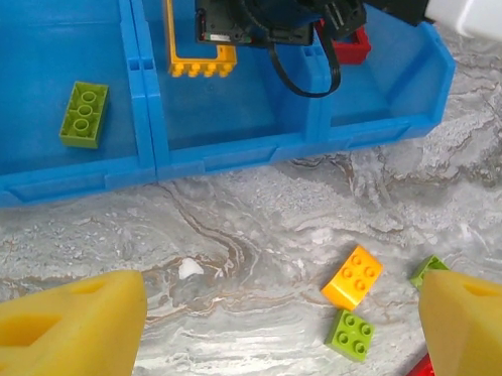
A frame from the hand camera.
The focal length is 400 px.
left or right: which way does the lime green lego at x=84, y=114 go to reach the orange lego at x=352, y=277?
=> right
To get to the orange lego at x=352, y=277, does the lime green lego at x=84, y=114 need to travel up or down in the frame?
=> down
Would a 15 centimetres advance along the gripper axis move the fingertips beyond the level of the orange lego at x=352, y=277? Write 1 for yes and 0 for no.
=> 0
